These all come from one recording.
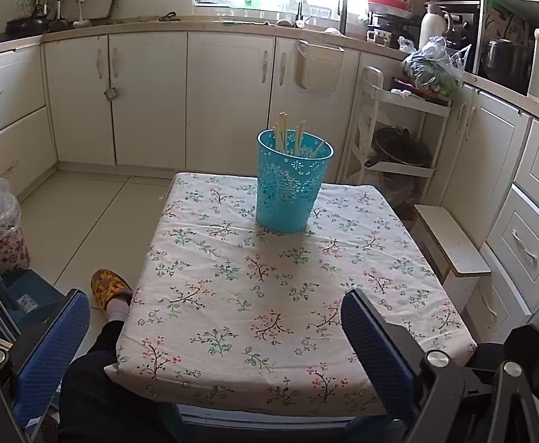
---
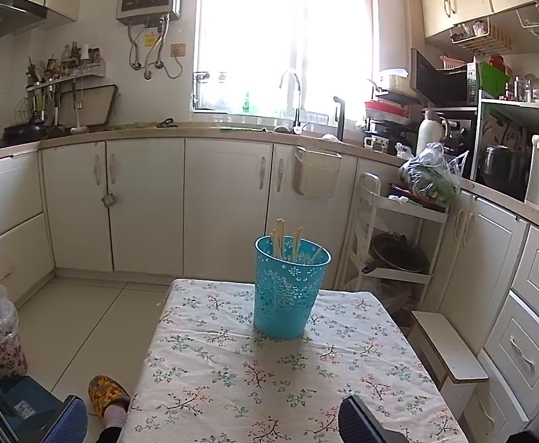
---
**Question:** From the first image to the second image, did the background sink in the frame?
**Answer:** yes

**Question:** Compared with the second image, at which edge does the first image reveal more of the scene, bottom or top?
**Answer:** bottom

